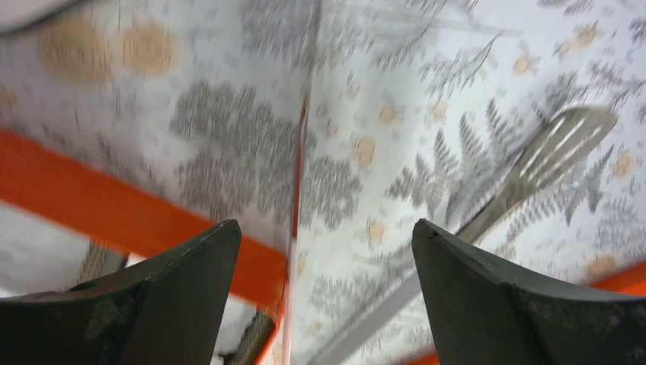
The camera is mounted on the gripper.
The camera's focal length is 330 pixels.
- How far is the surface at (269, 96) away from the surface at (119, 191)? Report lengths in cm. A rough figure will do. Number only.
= 11
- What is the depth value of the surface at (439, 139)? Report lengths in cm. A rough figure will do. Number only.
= 21
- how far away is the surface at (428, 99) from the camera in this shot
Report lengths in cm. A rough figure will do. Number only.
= 21
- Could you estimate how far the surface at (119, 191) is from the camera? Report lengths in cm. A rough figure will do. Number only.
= 20
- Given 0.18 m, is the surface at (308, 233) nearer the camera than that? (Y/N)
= N
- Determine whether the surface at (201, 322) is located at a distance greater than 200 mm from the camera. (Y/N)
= N
